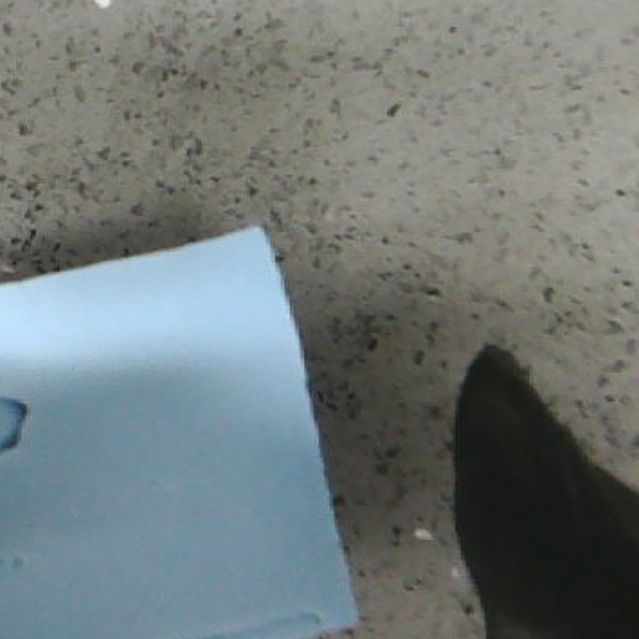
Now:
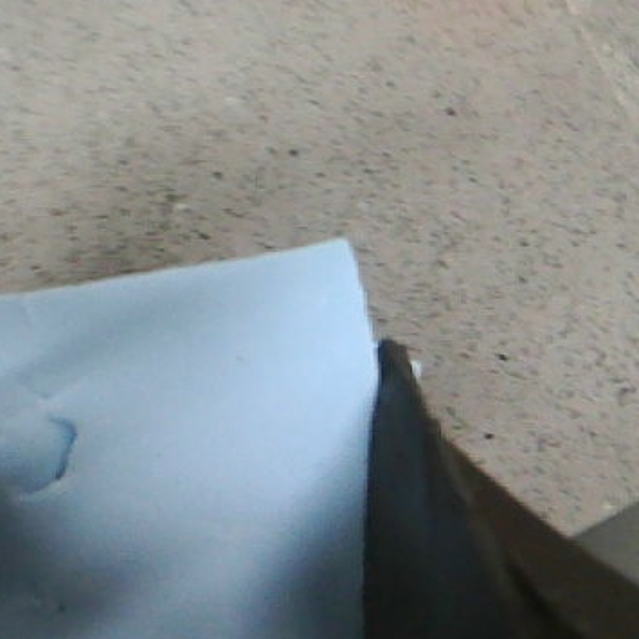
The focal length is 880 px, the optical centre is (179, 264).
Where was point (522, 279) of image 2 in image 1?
out of view
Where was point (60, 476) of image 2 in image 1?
moved
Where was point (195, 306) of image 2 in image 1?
moved
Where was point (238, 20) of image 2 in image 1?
out of view
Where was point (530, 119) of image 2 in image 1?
out of view
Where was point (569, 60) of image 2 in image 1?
out of view
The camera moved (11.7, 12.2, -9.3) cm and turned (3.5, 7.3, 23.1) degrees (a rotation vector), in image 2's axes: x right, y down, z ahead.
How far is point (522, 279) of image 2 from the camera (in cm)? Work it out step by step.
Same point in image 1: out of view, so can't triangulate
Depth ~ 29.6 cm
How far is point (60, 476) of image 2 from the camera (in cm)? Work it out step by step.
Same point in image 1: it moved, so can't triangulate
Depth ~ 10.8 cm
